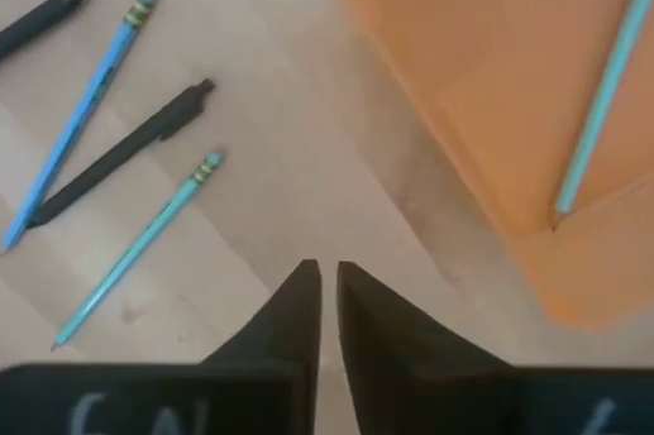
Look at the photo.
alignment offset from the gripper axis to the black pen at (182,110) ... left 7 cm, up 3 cm
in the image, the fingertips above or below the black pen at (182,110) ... below
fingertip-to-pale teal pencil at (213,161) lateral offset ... left 5 cm
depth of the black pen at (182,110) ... 21 cm
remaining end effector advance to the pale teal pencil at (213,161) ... 12 cm
